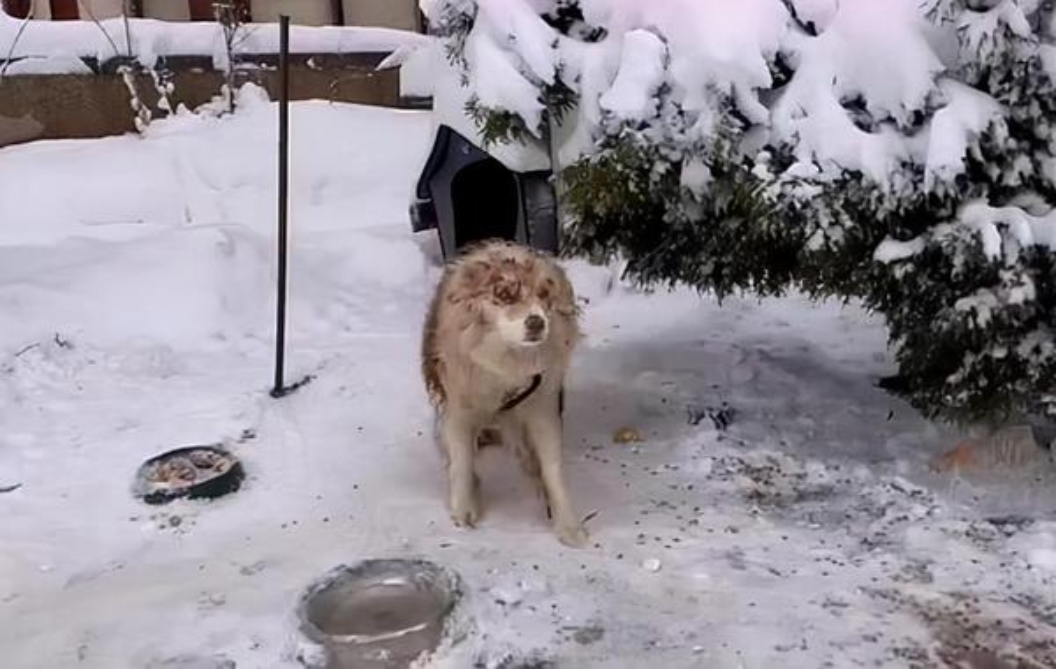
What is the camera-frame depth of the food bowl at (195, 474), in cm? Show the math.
Opposite edges: (134, 479), (243, 467)
Real span across the view ≈ 33.3 cm
Span in the image = √((243 - 134)² + (479 - 467)²) = 110 px
Focal length ≈ 1270 px
Distance from the camera = focal length × real span / span in the image = 1270 × 33.3 / 110 = 384.5 cm
